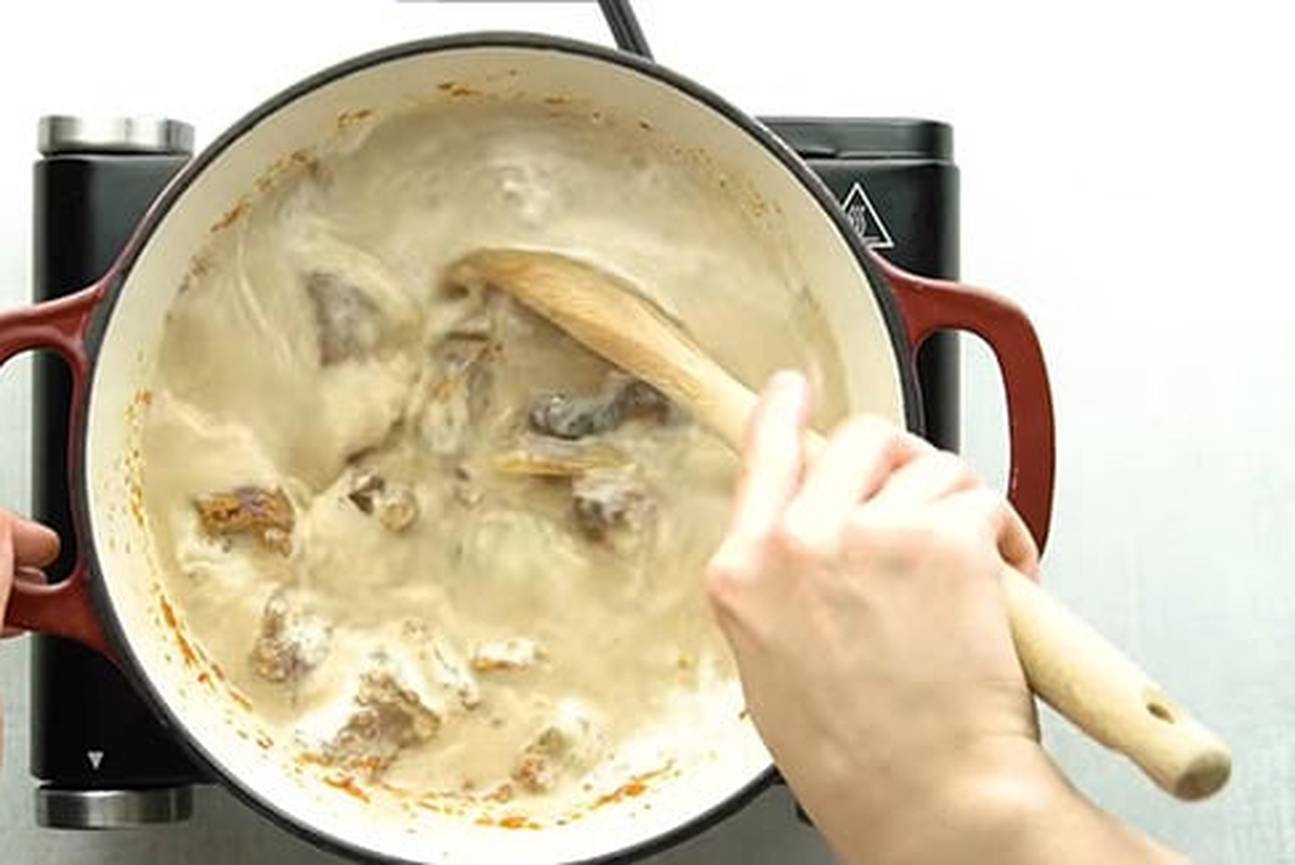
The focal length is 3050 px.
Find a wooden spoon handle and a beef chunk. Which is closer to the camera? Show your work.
Wooden spoon handle: at (1049, 650), depth ≈ 85.9 cm
Beef chunk: at (596, 408), depth ≈ 113.1 cm
Depths: 85.9 < 113.1
Closer: wooden spoon handle
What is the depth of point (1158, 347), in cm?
120.8
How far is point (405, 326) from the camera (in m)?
1.127
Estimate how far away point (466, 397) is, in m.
1.134
